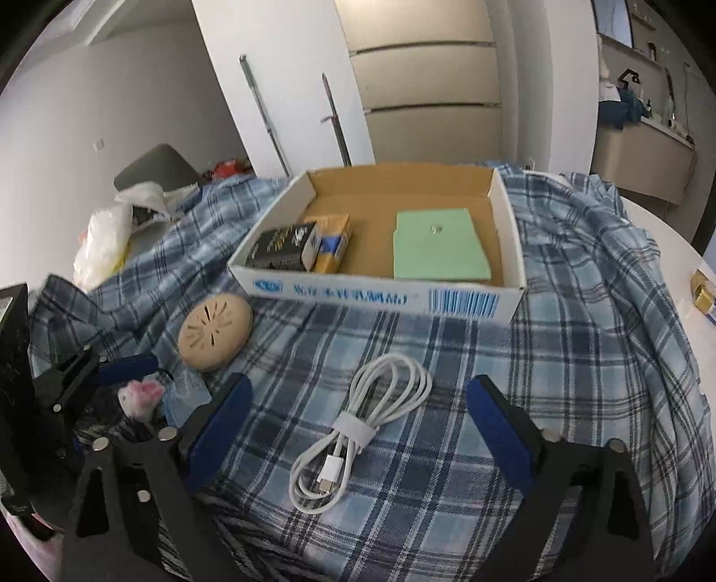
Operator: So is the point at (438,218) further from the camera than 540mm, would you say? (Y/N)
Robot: N
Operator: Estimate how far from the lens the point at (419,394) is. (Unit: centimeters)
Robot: 16.4cm
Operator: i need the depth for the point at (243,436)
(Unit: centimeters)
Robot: 16.6cm
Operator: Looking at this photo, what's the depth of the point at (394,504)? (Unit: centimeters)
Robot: 12.3cm
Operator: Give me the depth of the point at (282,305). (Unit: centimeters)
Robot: 24.0cm
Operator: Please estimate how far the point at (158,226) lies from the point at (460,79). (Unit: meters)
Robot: 1.013m
